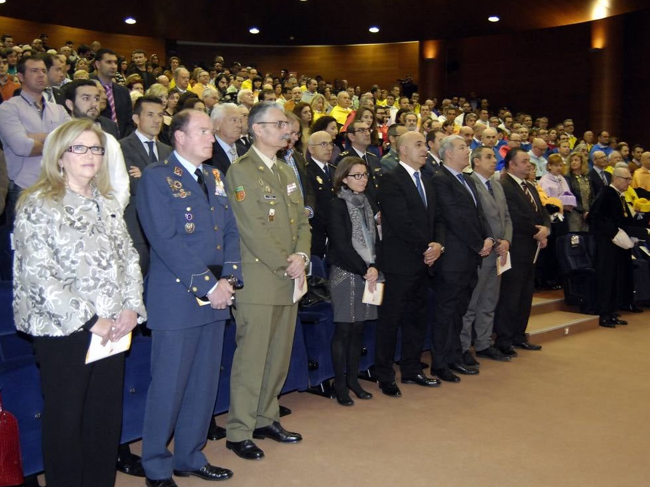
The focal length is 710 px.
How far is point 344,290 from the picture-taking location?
4.09 meters

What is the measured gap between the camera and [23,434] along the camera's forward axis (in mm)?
2777

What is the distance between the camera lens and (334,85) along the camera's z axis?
606 inches

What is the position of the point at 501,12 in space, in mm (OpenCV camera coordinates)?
(3662, -4780, 14592)

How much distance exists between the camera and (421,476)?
3126mm

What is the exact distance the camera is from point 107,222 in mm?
2467

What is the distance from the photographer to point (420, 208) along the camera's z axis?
4541 mm

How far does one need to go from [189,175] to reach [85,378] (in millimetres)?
985

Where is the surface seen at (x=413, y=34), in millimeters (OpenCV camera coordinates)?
(2122, -5008, 16879)

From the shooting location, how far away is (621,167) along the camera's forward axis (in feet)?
22.2

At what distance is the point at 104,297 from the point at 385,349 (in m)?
2.36

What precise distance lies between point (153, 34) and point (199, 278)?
15754 millimetres

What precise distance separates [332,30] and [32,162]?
13.8 m

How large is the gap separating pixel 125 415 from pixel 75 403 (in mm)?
873

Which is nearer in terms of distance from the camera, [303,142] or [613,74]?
[303,142]

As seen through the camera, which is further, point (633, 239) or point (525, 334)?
point (633, 239)

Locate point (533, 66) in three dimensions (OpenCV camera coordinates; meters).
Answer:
(4.74, -4.03, 16.01)

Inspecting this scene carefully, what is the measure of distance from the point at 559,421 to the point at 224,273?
209 cm

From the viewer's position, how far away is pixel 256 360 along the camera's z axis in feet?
11.0

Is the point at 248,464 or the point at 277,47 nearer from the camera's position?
the point at 248,464

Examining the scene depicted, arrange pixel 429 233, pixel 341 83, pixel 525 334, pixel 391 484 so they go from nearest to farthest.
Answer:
1. pixel 391 484
2. pixel 429 233
3. pixel 525 334
4. pixel 341 83

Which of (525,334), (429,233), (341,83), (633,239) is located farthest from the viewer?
(341,83)

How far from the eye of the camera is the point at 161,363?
2879 millimetres
